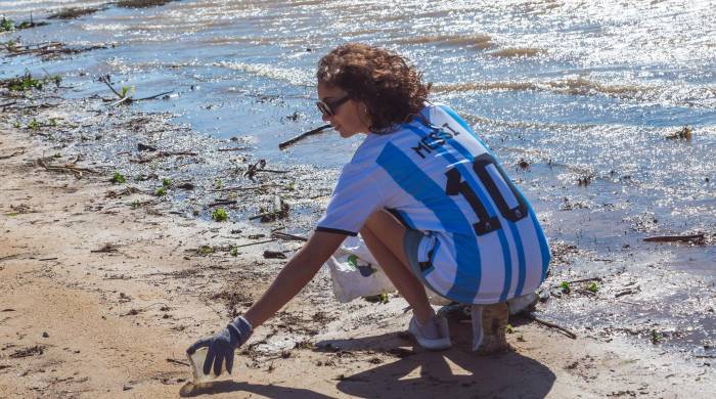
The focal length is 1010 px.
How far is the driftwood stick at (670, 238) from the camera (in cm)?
559.0
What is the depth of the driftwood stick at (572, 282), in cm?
509.2
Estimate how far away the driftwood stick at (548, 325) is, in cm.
457.0
